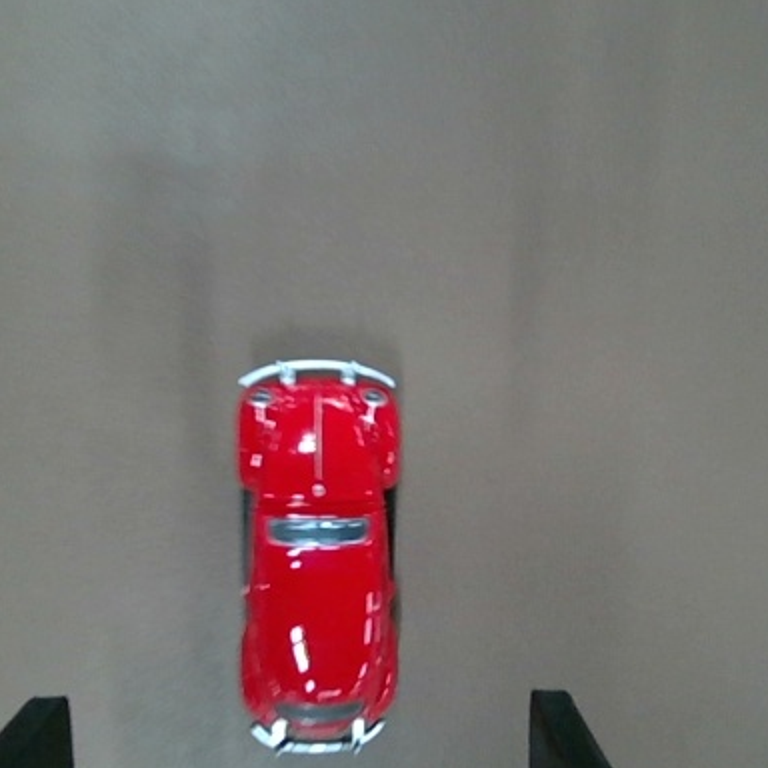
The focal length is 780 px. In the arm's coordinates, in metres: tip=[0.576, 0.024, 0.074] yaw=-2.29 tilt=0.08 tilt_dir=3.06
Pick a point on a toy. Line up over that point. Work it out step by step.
Toy: at (319, 561)
Going straight down, the gripper lands at: (307, 643)
Error right in the picture ≈ 0.004 m
Error up in the picture ≈ 0.021 m
Picture right, in the arm's axes = (cos(yaw), sin(yaw)) = (cos(-2.29), sin(-2.29)) = (-0.659, -0.752)
Picture up, in the arm's axes = (-sin(yaw), cos(yaw)) = (0.752, -0.659)
Move = error right * picture right + error up * picture up = 0.004 * (-0.659, -0.752) + 0.021 * (0.752, -0.659) = (0.013, -0.017) m
Target = tip + move = (0.576, 0.024) + (0.013, -0.017) = (0.589, 0.007) m
Length of the move = sqrt(0.013^2 + (-0.017)^2) = 0.021 m
Lined up before moving (within 0.02 m)? 0.021 >= 0.02, so no
